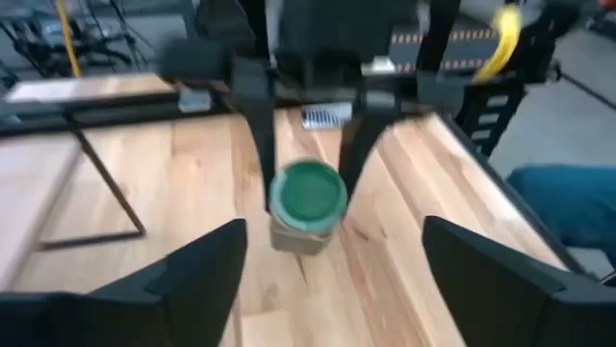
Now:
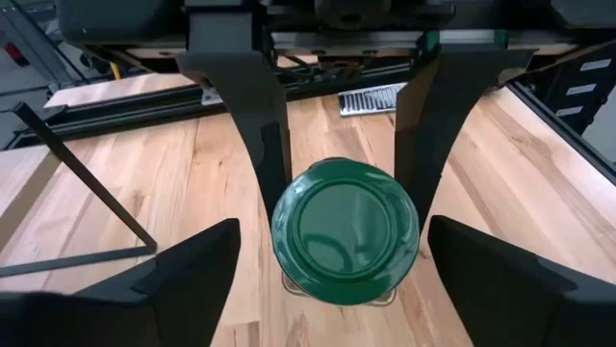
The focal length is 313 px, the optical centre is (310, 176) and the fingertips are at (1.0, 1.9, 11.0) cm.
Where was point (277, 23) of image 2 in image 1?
[281, 79]
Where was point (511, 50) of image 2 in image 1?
[402, 110]
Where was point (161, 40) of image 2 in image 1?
[211, 79]
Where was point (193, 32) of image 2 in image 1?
[235, 81]
